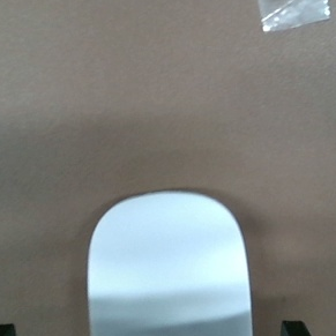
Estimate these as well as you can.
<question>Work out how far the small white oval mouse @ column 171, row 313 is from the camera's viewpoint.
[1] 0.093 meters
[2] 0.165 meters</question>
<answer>2</answer>
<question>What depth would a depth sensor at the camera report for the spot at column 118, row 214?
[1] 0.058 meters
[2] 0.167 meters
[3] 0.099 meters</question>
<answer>2</answer>
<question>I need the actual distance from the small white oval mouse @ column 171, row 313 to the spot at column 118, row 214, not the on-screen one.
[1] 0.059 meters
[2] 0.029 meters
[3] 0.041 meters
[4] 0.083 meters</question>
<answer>3</answer>
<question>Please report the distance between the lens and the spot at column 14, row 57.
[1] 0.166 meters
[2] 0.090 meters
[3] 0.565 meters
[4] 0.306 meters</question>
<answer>1</answer>
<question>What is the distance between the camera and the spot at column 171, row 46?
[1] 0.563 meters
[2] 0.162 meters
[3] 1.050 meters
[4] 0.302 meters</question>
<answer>2</answer>
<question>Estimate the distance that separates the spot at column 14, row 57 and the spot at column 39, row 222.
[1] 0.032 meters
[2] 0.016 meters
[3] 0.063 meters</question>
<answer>3</answer>
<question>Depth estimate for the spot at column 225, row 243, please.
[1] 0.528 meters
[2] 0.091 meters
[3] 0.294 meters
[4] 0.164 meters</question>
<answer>4</answer>
